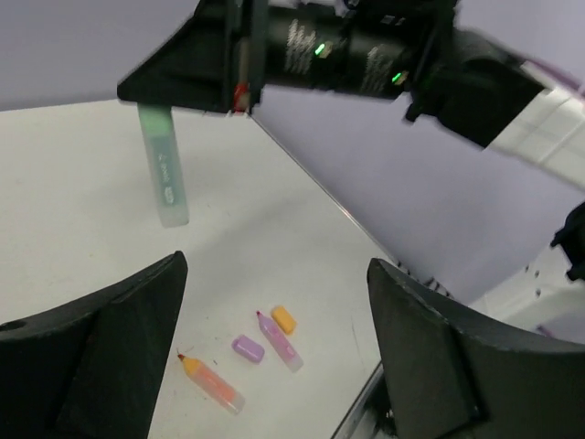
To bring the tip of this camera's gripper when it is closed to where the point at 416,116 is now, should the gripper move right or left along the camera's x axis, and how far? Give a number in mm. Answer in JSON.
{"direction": "right", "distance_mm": 97}

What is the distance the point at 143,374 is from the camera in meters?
0.109

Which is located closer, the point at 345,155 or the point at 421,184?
the point at 421,184

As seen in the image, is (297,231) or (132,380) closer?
(132,380)

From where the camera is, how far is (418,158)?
0.746 metres

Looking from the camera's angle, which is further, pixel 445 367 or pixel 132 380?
pixel 132 380

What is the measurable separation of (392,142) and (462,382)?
74.9 centimetres

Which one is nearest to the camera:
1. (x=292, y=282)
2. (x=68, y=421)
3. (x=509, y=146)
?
(x=68, y=421)

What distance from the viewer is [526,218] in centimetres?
66.6

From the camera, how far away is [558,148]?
269 millimetres

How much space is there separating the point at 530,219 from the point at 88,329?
2.510 feet

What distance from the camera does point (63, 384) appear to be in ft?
0.233

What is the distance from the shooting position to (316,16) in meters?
0.236

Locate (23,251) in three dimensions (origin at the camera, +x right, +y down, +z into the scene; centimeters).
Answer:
(-33.9, 3.8, 44.8)

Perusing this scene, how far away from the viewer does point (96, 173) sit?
1.878 feet

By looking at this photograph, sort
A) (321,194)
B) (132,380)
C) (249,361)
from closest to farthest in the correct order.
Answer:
(132,380) → (249,361) → (321,194)

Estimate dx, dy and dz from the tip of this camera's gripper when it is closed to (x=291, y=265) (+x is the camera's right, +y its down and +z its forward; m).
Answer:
(0.006, 0.061, 0.498)

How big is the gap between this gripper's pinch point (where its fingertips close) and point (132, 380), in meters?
0.068

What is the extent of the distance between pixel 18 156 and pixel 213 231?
30.7 centimetres

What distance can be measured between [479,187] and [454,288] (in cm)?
24.1

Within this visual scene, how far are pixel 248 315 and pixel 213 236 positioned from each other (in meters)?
0.148

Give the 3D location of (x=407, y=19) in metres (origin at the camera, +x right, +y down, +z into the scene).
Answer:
(0.078, -0.136, 0.238)

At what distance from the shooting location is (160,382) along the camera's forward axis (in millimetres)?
125

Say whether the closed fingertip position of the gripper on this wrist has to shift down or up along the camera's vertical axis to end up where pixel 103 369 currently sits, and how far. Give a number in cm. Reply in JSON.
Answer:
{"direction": "down", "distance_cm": 1.8}

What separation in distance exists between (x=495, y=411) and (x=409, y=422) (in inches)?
1.74

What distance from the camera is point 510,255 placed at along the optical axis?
0.708 metres

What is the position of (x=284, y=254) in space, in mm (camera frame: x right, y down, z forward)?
(-12, 60, 658)
